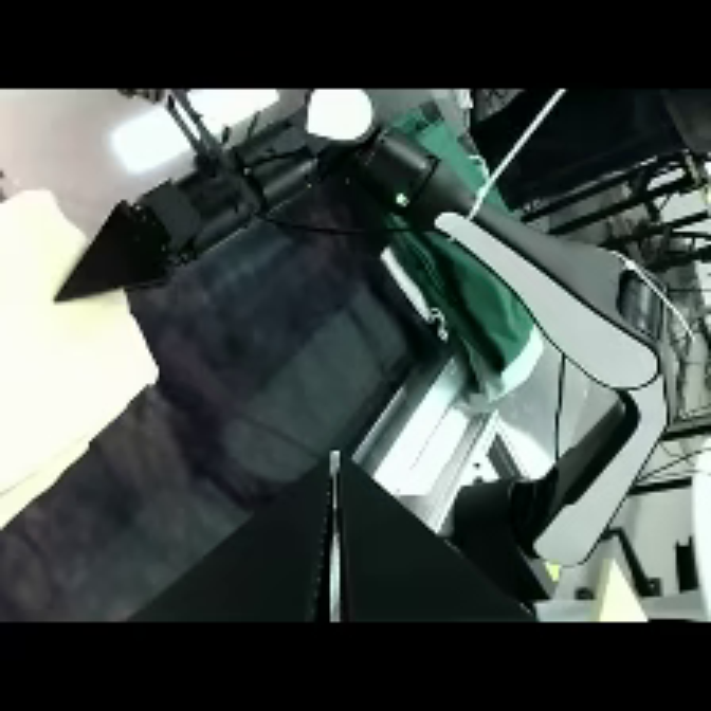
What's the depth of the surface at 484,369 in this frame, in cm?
Its depth is about 98 centimeters.
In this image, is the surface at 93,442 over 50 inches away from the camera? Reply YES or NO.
NO.
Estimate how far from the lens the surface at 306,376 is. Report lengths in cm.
I'd estimate 75 centimeters.
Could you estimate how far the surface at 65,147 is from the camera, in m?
Close to 0.59 meters.
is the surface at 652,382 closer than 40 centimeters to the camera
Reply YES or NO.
NO.
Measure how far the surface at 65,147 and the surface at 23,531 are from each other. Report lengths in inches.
About 12 inches apart.
